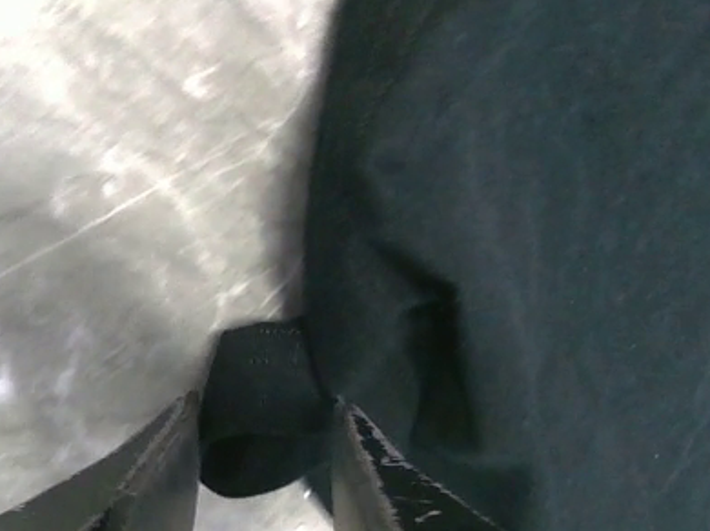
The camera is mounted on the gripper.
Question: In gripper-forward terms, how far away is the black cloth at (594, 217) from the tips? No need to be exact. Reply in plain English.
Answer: The fingertips would draw even with the black cloth after a forward move of 67mm.

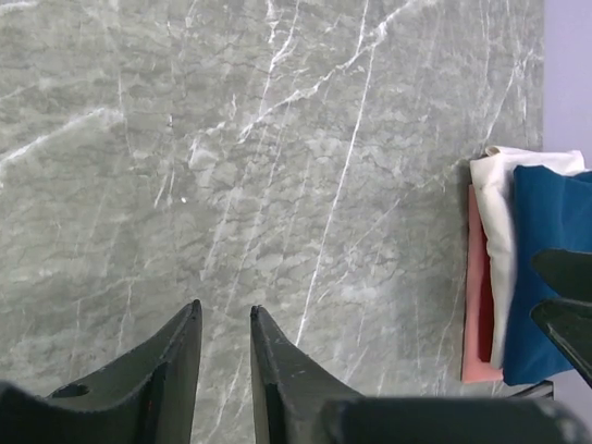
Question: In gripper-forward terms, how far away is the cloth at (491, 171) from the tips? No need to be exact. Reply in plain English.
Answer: The fingertips would draw even with the cloth at (491, 171) after a forward move of 290mm.

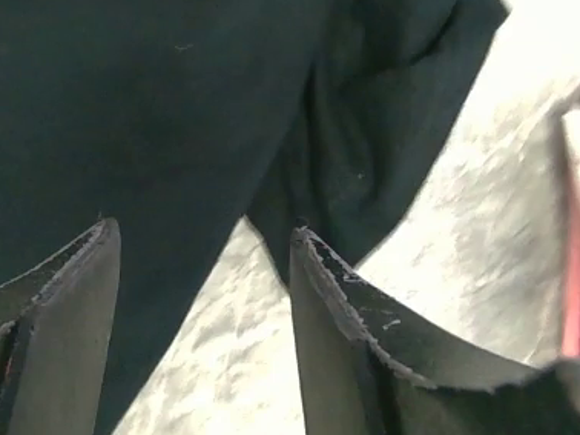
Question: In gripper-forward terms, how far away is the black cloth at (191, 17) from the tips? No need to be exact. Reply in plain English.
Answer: The fingertips would draw even with the black cloth after a forward move of 153mm.

